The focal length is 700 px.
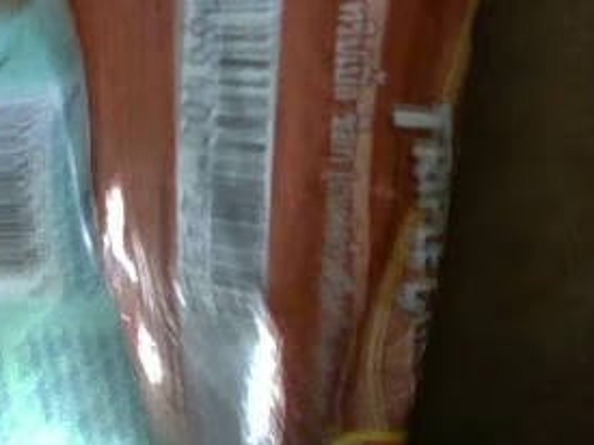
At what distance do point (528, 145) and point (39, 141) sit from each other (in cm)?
6.0

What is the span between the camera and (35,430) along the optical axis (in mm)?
99

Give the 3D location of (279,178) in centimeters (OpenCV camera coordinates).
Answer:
(-0.2, -0.4, 6.6)

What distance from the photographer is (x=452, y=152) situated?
7.3cm

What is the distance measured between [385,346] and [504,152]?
0.075 feet

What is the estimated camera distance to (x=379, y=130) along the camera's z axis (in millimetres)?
63

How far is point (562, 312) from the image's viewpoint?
0.231ft

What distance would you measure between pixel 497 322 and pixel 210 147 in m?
0.036

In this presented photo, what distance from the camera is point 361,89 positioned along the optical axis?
6.2 cm

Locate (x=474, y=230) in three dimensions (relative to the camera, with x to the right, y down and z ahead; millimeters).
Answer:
(19, 1, 75)

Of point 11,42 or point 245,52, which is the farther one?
point 11,42

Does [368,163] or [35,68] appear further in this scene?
[35,68]

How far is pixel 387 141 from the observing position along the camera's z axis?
2.50 inches

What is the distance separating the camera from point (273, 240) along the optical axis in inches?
2.70

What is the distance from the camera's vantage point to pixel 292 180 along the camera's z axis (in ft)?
0.216

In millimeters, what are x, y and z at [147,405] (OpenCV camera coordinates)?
(-19, 24, 90)

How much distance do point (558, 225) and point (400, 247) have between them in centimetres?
1.5

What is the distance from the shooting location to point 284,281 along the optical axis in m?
0.069

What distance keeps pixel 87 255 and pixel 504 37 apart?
2.26 inches

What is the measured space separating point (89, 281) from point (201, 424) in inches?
1.01

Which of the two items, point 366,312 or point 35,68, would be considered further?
point 35,68
